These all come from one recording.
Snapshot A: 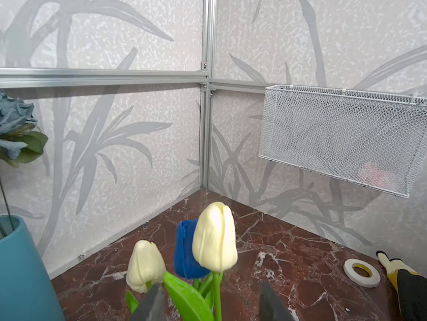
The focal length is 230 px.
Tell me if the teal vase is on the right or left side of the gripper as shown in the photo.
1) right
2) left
2)
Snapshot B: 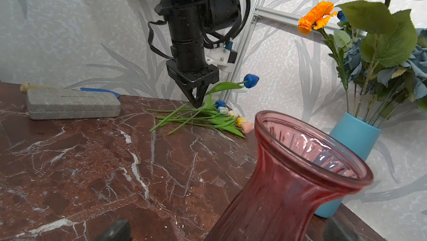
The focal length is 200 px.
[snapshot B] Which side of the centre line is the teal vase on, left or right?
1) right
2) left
1)
